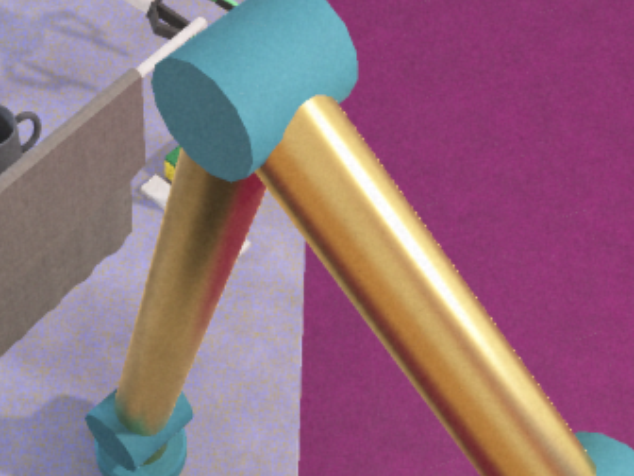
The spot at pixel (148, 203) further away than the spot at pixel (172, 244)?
Yes
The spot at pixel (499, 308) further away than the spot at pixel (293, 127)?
Yes
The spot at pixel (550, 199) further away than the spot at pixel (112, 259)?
Yes
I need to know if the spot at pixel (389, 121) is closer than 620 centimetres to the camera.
Yes
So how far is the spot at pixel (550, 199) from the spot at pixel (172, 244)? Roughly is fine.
Around 187 centimetres, point to point.
